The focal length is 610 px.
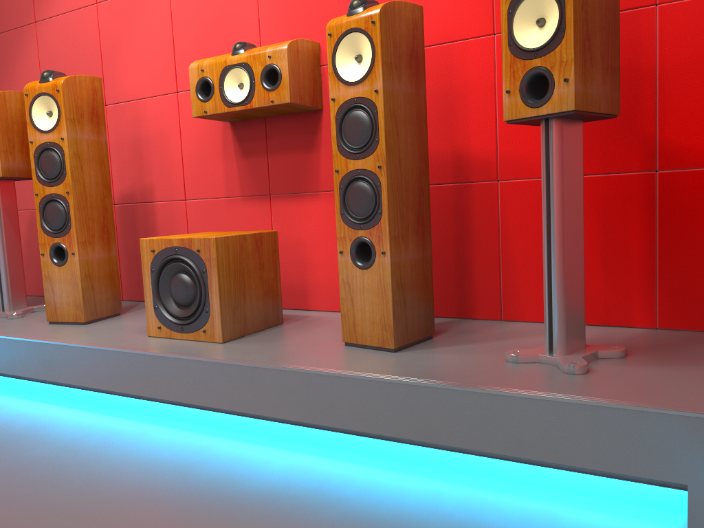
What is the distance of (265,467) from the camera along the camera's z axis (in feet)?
5.42

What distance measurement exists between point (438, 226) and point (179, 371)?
1.05m

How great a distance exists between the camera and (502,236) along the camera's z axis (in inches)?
85.0

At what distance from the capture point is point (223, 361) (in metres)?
1.81

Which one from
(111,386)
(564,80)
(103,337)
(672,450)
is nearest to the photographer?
(672,450)

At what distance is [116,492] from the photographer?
154 cm

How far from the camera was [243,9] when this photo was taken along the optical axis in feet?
8.53

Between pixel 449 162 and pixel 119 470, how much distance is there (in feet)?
4.84

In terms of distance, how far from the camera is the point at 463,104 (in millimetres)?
2174

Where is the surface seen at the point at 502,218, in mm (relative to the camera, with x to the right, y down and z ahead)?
(533, -161, 2152)

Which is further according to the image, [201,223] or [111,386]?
[201,223]

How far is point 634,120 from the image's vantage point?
191 cm

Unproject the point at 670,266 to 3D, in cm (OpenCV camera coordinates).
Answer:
(100, 1, 191)

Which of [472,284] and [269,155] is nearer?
[472,284]

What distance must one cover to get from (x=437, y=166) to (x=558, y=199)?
2.44ft

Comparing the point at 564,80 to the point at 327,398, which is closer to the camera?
the point at 564,80

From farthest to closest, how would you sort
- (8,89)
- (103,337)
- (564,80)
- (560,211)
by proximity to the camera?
(8,89), (103,337), (560,211), (564,80)

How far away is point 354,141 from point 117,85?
1772mm

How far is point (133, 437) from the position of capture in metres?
1.92

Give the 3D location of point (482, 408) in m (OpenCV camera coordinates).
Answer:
(0.31, 0.34, 1.43)

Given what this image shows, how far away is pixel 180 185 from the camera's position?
2.89 m

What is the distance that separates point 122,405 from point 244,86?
1.30 m

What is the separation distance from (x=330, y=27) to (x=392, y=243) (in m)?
0.68
